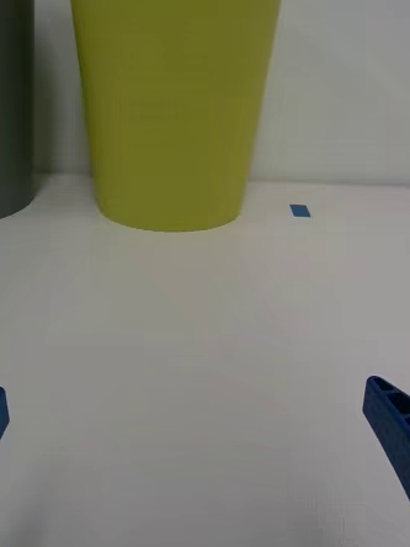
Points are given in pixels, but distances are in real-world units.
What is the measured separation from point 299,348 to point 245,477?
0.109 m

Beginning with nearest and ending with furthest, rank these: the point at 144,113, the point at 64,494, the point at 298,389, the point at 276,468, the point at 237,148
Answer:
the point at 64,494 → the point at 276,468 → the point at 298,389 → the point at 144,113 → the point at 237,148

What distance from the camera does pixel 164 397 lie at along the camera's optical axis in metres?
0.265

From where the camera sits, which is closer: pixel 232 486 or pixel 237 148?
pixel 232 486

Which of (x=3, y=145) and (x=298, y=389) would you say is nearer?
(x=298, y=389)

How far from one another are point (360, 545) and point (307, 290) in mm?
206

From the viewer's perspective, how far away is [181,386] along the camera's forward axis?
0.273 meters

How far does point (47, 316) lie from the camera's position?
1.067ft

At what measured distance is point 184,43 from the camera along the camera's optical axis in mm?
377

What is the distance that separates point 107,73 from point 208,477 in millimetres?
328

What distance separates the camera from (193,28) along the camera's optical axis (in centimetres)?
37.1

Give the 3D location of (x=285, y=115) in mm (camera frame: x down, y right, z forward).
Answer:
(-194, 98, 589)

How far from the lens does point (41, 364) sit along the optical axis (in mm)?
282

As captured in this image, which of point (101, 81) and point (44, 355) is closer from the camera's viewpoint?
point (44, 355)

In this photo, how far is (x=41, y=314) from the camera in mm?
326

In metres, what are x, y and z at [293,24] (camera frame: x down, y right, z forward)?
(-0.282, 0.100, 0.537)

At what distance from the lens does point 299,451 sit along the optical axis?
238 mm

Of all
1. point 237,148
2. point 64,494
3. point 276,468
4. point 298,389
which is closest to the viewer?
point 64,494

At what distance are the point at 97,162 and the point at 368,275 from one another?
272 millimetres

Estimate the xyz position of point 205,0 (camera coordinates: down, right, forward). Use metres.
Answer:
(-0.209, 0.000, 0.360)

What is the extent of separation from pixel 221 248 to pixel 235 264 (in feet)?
0.106

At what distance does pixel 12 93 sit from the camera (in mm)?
429

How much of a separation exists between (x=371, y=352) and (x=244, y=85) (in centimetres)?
25.1
